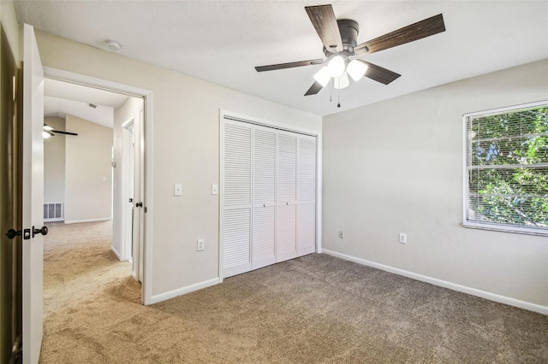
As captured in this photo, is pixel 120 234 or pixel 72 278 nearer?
pixel 72 278

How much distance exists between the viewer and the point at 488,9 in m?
1.59

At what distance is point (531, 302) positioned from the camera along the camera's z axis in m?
2.28

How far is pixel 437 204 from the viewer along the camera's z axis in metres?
2.86

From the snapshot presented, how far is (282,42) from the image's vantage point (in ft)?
6.40

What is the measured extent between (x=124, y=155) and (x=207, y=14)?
2.67 metres

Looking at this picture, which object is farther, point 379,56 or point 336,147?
point 336,147

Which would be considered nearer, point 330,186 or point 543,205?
point 543,205

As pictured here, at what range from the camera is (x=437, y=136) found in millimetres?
2850

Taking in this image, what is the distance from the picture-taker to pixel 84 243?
4598 mm

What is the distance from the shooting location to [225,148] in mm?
2959

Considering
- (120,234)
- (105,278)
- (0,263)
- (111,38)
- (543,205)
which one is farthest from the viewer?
(120,234)

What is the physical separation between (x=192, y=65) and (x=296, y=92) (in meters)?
1.27

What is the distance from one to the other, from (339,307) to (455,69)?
2.57 m

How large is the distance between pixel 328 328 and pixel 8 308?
219 centimetres

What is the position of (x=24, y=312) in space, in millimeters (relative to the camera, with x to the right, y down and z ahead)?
(-1323, 692, 1310)

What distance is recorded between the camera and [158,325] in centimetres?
202

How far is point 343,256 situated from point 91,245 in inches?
173

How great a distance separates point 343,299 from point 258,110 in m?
2.44

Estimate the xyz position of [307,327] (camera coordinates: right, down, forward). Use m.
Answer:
(0.28, 1.19, 2.01)

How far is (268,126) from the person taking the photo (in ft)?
11.2

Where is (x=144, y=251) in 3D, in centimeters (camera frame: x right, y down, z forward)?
(-124, 67, 236)

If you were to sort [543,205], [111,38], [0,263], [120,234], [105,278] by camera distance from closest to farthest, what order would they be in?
[0,263]
[111,38]
[543,205]
[105,278]
[120,234]
